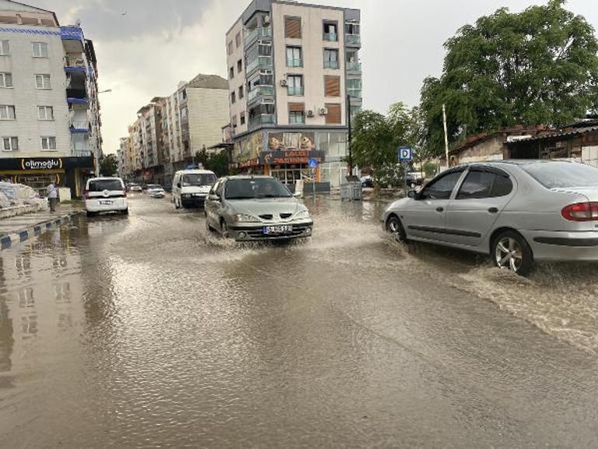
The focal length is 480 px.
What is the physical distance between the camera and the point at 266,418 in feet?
9.50

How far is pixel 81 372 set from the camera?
367 centimetres

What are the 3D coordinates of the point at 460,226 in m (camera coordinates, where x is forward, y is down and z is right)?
(7.42, 0.02, 2.51)

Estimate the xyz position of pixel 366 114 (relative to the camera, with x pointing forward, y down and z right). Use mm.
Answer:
(29387, -6789, 4161)

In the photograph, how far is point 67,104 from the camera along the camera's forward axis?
46.2 meters

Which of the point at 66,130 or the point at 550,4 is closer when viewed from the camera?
the point at 550,4

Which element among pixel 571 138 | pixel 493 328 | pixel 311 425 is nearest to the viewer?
pixel 311 425

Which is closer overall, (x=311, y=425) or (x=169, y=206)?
(x=311, y=425)

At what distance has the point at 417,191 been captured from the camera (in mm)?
8865

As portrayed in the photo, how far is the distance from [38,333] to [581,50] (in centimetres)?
4019

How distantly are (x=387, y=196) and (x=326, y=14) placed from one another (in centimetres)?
3043

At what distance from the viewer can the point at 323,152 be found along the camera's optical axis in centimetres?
4894

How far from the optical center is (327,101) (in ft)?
166

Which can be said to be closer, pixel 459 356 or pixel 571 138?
pixel 459 356

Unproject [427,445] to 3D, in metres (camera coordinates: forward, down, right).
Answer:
(2.58, 1.19, 0.69)

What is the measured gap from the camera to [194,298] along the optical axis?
585cm

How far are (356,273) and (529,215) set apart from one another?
2.43 metres

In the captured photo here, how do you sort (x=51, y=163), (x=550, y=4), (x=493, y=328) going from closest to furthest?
(x=493, y=328), (x=550, y=4), (x=51, y=163)

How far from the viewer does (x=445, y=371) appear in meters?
3.50

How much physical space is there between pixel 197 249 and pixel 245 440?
24.2 feet

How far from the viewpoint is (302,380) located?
342 centimetres

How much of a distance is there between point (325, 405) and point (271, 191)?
26.9ft

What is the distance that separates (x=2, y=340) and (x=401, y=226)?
6890mm
